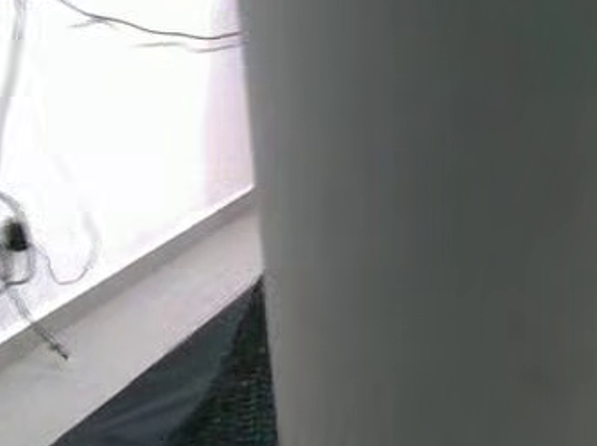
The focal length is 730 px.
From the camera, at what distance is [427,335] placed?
0.172 ft

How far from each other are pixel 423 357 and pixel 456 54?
22mm

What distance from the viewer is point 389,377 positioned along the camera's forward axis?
55 mm

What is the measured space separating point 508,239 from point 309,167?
0.01m

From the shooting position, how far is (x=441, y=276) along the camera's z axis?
5.1 centimetres

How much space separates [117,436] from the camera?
0.41 meters

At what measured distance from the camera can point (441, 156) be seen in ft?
0.16

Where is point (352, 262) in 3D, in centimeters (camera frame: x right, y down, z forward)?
(0.4, 0.3, 5.4)

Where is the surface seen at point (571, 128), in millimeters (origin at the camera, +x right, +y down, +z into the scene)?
(18, -6, 45)

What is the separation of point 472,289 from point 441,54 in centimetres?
1.6

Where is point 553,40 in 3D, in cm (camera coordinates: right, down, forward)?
(1.6, -1.2, 4.4)

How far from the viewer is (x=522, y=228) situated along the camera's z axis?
48 millimetres

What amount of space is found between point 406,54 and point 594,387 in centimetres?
2.7

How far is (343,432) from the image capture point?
5.9cm

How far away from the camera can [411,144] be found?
49 mm

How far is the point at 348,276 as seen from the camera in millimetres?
54
